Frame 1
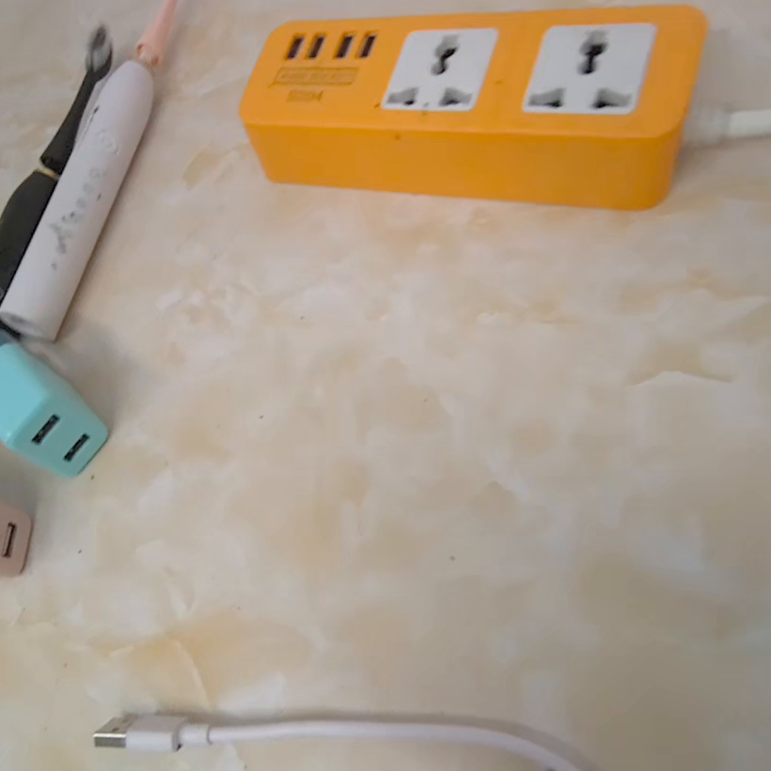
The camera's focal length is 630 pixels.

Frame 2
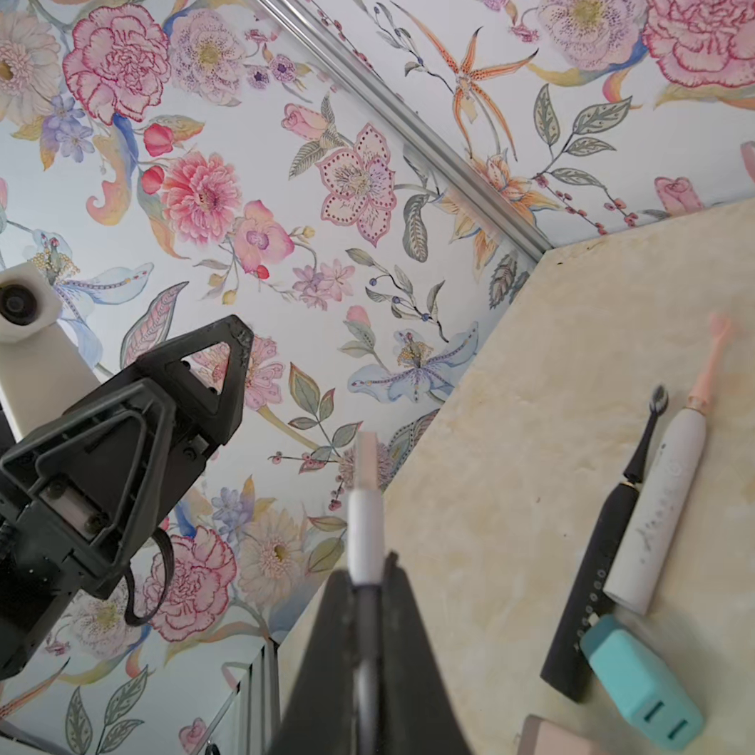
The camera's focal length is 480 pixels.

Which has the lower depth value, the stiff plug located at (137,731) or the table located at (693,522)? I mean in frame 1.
the table

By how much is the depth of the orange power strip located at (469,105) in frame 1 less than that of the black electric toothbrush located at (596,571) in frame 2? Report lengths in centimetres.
10.5 cm

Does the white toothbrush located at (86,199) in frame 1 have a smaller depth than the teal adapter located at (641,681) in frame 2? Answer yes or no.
no

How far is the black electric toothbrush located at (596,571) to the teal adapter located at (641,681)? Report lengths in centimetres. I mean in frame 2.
roughly 8.7 cm

